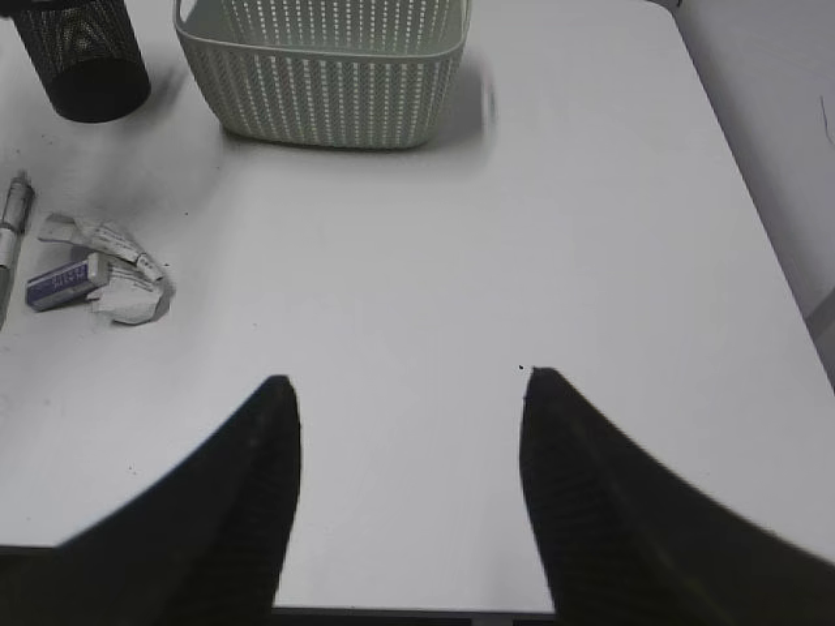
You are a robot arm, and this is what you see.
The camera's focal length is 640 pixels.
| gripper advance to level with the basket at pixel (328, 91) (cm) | 36 |
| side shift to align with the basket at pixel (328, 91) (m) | 0.05 left |
